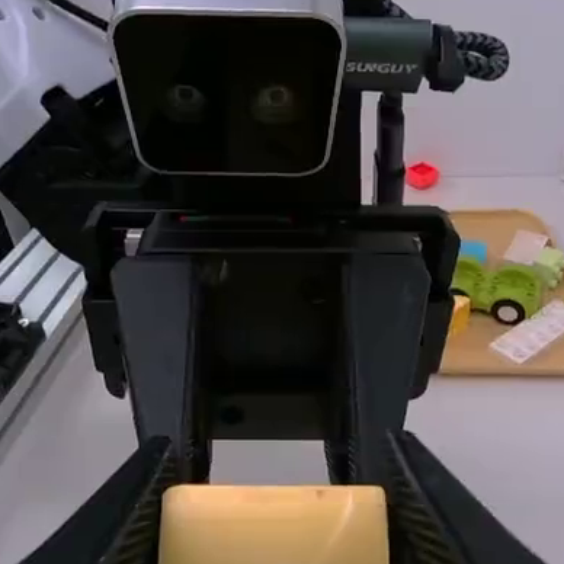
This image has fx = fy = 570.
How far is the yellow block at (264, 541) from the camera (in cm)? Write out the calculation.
Real size ≈ 3.1 cm
Endpoints: (160, 541), (387, 541)
Size in pixels = 387 - 160 = 227 px
Depth = focal length * real size / size in pixels = 570 * 3.1 / 227 = 7.8 cm
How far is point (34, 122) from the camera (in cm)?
22.6
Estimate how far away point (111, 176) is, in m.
0.230
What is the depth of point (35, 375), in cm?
50.2
